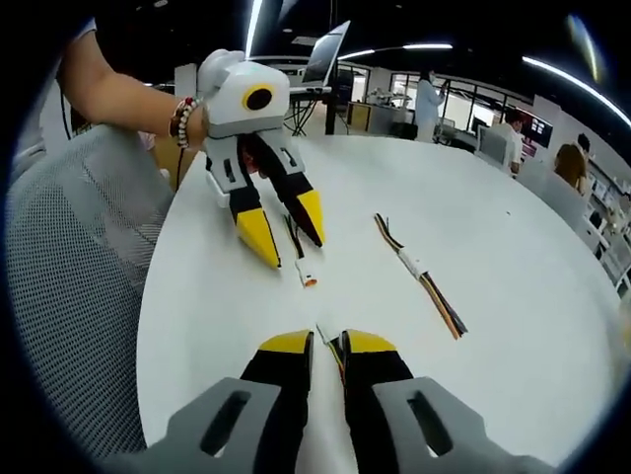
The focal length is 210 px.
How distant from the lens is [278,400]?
5.1 centimetres

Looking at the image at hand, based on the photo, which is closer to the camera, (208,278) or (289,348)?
(289,348)

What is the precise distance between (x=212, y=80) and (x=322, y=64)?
0.557 metres

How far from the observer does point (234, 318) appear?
0.132 meters

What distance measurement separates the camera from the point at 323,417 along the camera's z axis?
86 mm

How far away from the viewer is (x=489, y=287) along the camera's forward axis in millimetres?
163

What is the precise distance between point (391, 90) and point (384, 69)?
74.2 cm

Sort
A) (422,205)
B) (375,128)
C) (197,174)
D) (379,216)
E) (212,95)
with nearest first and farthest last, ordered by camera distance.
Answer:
(212,95), (379,216), (422,205), (197,174), (375,128)

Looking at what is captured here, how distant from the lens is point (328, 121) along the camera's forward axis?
717 mm

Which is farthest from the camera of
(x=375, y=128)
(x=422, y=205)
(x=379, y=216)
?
(x=375, y=128)

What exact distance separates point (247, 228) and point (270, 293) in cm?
5.2

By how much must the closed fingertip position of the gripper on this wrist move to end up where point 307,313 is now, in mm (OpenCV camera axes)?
(-23, -4, 14)

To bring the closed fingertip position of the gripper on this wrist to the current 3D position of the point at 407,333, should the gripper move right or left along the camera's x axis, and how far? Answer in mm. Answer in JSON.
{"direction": "right", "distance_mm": 50}

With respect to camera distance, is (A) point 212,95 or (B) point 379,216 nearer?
(A) point 212,95

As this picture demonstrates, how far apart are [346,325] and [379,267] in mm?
67

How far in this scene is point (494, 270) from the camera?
7.24 inches

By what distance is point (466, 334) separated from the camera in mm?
126

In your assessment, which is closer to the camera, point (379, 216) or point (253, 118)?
point (253, 118)

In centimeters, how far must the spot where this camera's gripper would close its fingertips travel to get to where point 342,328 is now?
0.8

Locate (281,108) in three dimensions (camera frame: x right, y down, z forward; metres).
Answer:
(-0.039, -0.122, 0.162)

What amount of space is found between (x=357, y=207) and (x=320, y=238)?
9.8 centimetres

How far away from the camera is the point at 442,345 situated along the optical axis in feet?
0.399

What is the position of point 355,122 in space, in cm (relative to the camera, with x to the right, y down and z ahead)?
(80.2, -293.1, 457.5)

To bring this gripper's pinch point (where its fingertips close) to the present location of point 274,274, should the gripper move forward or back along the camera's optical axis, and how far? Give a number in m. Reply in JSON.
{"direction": "forward", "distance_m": 0.040}

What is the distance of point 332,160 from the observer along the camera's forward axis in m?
0.395

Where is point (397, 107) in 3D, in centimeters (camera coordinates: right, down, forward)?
(190.5, -340.8, 429.5)

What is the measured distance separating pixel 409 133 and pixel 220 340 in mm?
4856
